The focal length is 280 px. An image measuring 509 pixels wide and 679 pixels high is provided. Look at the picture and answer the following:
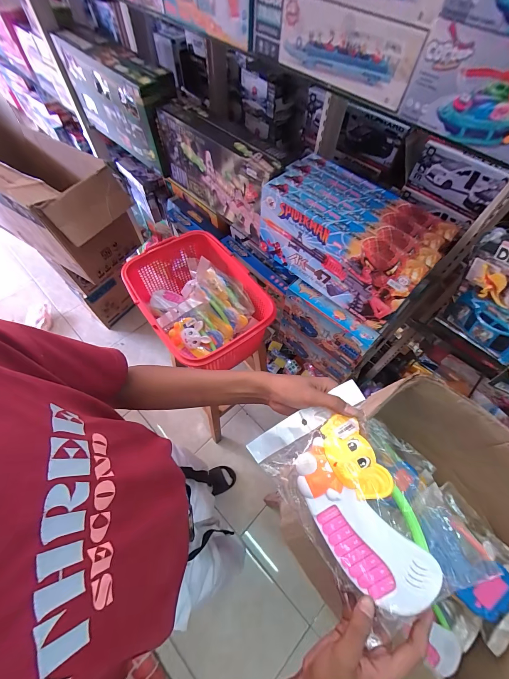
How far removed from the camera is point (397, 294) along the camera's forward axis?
572 millimetres

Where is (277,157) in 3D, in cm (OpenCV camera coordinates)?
(5.6, -45.0, 68.1)

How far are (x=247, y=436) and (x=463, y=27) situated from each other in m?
1.373

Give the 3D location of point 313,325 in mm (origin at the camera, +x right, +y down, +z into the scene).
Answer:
(171, -41, 804)

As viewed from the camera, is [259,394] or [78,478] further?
[259,394]

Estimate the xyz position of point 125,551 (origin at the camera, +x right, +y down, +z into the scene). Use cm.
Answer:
(-11.4, 18.7, 24.4)

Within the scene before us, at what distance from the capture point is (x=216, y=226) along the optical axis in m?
1.055

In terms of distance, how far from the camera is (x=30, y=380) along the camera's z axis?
236 mm

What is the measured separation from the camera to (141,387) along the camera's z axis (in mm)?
409

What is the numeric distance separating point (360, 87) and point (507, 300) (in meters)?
0.446

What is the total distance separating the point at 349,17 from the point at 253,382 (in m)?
0.522

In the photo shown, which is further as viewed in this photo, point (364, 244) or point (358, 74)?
point (364, 244)

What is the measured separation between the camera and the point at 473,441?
1.695 ft

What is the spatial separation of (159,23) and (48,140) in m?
0.556

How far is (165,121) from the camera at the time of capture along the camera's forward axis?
791 millimetres

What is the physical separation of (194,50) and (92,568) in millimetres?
1398

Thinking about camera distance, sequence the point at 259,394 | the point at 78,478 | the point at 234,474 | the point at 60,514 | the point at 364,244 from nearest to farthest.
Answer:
the point at 60,514
the point at 78,478
the point at 259,394
the point at 364,244
the point at 234,474

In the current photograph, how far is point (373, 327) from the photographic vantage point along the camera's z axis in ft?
2.233

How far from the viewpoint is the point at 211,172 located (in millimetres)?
789

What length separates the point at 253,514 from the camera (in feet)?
4.006

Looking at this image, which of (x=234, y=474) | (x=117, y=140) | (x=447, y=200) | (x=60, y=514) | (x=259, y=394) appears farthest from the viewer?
(x=234, y=474)

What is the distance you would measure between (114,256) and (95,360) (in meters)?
0.901
